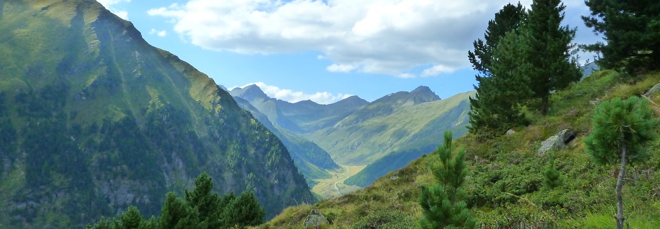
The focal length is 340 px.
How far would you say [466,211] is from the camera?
21.3 ft

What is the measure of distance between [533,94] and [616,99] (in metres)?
19.1

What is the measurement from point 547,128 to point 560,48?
6.59m

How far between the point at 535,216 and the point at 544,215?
10.3 inches

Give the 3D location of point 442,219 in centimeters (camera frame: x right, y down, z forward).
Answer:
(221, 206, 665)

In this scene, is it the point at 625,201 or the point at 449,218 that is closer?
the point at 449,218

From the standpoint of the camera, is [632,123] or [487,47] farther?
[487,47]

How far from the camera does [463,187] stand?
24.1 ft

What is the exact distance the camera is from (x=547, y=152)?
15250 mm

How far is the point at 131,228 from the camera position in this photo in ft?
97.5

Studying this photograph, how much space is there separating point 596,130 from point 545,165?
30.6 feet

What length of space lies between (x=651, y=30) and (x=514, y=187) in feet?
47.5

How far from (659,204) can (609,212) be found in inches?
34.6

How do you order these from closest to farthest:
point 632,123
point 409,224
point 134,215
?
point 632,123 → point 409,224 → point 134,215

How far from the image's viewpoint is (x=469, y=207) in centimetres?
1202

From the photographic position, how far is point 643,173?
31.1 ft

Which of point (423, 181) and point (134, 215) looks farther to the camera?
point (134, 215)

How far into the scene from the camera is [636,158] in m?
5.39

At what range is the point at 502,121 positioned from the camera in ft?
77.1

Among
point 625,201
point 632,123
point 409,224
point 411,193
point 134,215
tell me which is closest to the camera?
point 632,123

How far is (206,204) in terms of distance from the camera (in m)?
33.9

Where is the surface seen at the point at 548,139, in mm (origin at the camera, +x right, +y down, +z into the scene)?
(11110, 1273, 17312)

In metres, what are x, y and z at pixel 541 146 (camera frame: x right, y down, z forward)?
(10.68, 1.59, 17.16)
